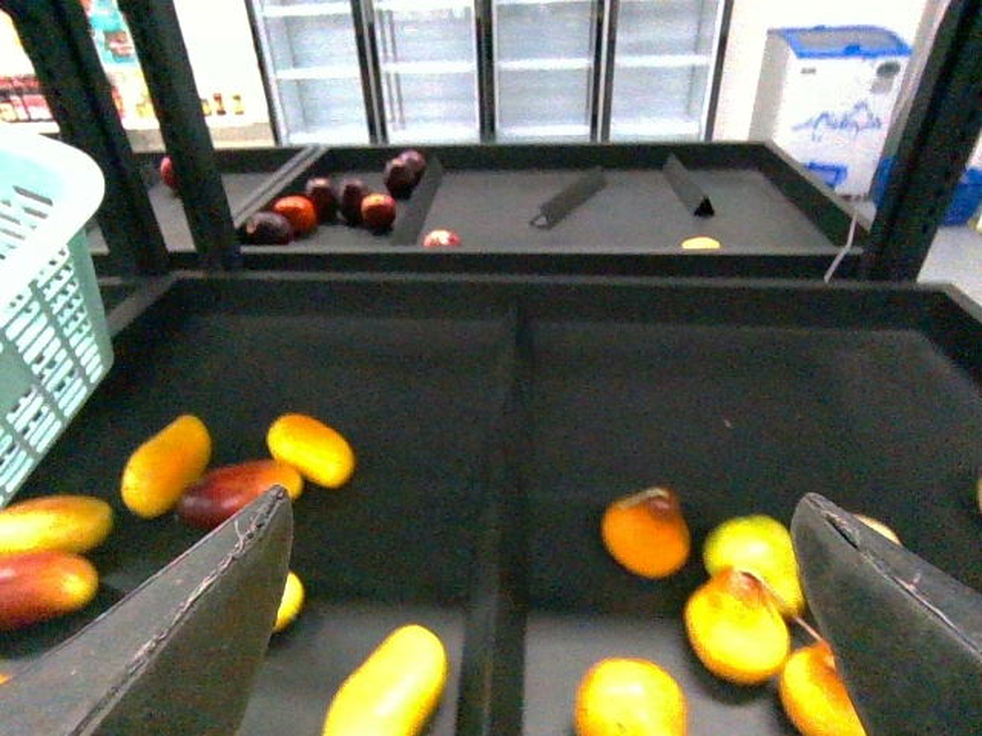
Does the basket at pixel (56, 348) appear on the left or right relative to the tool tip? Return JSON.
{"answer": "left"}
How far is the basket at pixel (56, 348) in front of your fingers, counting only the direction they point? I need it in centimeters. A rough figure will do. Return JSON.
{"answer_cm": 27}
